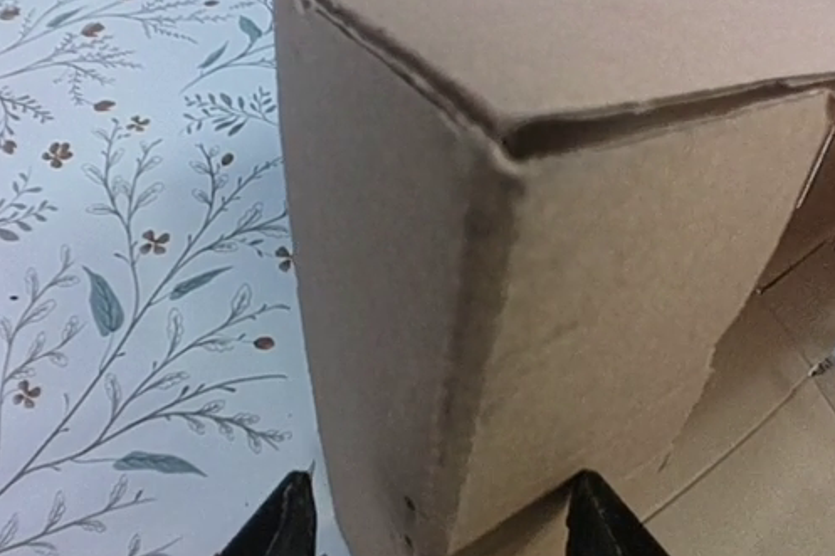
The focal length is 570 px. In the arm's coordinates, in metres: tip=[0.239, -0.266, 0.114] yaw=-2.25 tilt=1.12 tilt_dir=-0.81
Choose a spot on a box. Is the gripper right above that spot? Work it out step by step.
Box: pixel (605, 197)
Where the gripper would land: (443, 503)
Offset right in the image ≈ 0.000 m
Offset up in the image ≈ 0.018 m
Image right, in the arm's axes = (cos(yaw), sin(yaw)) = (cos(-2.25), sin(-2.25)) = (-0.628, -0.778)
Image up, in the arm's axes = (-sin(yaw), cos(yaw)) = (0.778, -0.628)
Move = offset right * image right + offset up * image up = 0.000 * (-0.628, -0.778) + 0.018 * (0.778, -0.628) = (0.014, -0.011) m
Goal = tip + move = (0.239, -0.266) + (0.014, -0.011) = (0.253, -0.277) m
Length of the move = sqrt(0.014^2 + (-0.011)^2) = 0.018 m
Lined up (within 0.02 m)? 0.018 < 0.02, so yes
